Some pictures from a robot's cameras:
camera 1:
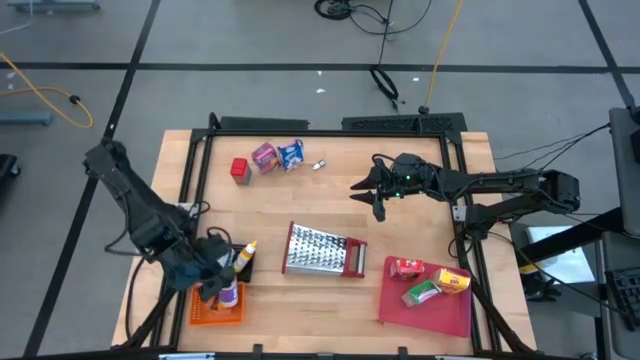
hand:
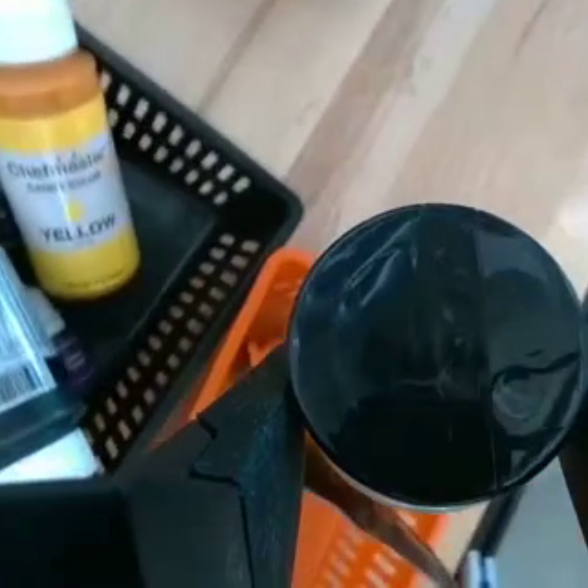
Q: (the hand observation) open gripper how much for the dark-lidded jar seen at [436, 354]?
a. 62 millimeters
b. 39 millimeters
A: b
